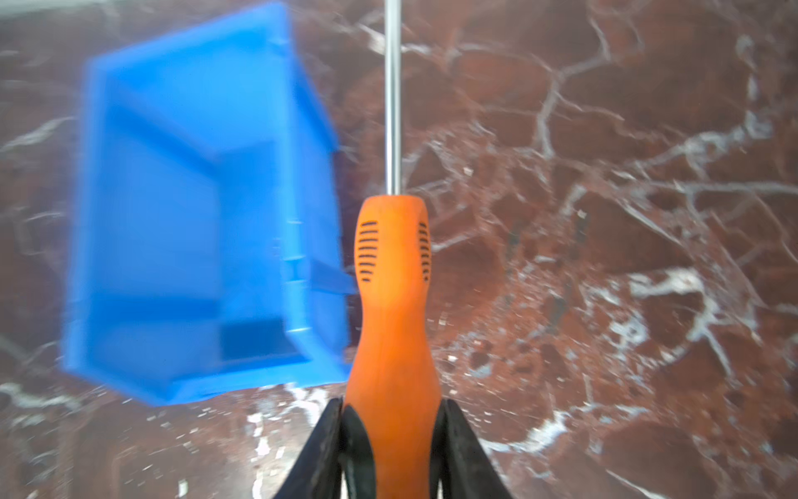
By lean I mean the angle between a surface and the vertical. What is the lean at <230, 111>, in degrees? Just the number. 2
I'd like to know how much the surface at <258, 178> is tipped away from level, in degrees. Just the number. 1
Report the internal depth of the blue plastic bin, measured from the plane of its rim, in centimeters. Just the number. 10.8
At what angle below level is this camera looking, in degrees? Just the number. 78
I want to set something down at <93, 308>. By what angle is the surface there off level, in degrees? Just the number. 87
